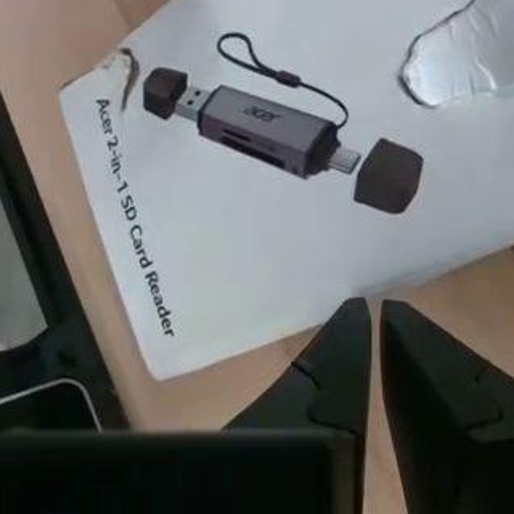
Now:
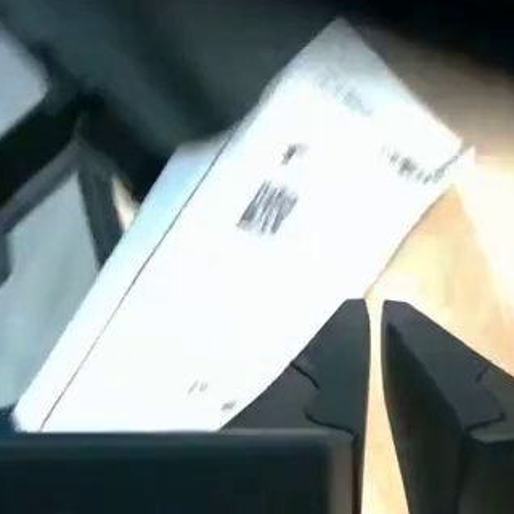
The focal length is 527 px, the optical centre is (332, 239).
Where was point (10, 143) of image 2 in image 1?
moved
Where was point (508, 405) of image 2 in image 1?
on the gripper
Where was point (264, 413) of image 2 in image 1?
on the gripper
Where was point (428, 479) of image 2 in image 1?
on the gripper
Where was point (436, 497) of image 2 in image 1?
on the gripper
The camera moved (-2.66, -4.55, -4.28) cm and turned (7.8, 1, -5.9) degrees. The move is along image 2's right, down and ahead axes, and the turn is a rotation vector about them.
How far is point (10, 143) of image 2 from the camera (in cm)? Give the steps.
In image 1: it moved, so can't triangulate
Depth by eye ≈ 11.8 cm
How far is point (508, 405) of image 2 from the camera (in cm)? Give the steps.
In image 1: it moves with the camera, so can't triangulate
Depth by eye ≈ 6.4 cm
